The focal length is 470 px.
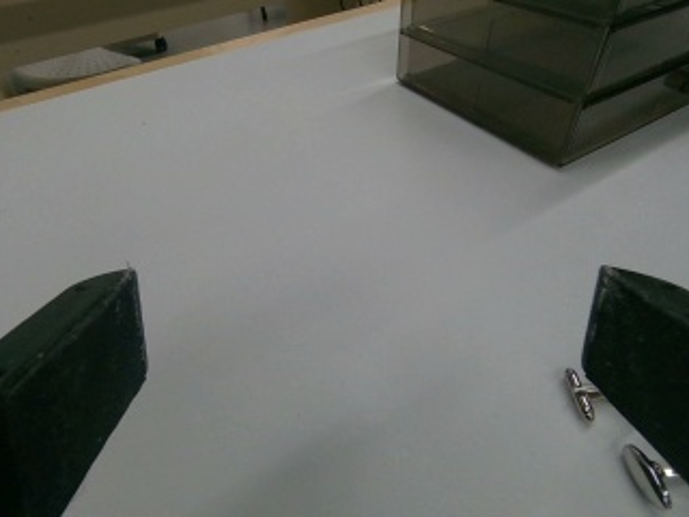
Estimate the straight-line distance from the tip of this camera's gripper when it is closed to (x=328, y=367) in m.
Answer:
0.061

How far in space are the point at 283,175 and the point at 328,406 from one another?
135 millimetres

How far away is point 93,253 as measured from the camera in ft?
0.687

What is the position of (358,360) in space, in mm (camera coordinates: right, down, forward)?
(5, 36, 167)

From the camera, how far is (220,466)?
14.1 cm

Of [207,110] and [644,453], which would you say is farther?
[207,110]

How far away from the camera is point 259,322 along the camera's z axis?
180mm

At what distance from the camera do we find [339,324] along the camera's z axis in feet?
0.587

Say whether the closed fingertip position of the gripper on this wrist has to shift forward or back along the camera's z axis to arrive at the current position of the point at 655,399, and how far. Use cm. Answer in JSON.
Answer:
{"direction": "back", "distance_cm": 3.4}

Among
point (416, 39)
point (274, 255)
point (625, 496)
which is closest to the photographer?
point (625, 496)

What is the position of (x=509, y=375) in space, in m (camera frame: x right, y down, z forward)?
(0.056, 0.040, 0.163)

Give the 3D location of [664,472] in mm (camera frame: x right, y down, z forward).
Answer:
(90, 61, 138)

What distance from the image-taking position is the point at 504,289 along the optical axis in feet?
0.624

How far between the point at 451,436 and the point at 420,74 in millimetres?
233

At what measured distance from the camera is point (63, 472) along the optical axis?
0.063m

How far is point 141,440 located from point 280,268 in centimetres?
8.6

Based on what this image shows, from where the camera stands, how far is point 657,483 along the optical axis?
13.4 centimetres

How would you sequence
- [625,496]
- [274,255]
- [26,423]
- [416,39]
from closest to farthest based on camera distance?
[26,423] < [625,496] < [274,255] < [416,39]

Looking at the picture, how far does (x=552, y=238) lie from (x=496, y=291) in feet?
0.143

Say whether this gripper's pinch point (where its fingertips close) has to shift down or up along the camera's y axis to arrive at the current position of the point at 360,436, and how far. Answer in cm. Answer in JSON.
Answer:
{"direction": "down", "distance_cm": 4.9}

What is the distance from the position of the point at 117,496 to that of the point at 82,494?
0.011 meters

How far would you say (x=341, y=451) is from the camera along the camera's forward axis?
0.475ft

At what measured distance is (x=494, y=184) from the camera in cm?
23.8

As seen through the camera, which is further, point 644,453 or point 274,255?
point 274,255

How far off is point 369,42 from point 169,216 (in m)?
0.236

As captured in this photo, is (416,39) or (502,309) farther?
(416,39)

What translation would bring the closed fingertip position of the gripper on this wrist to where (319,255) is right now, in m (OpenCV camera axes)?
(-0.013, -0.009, 0.092)
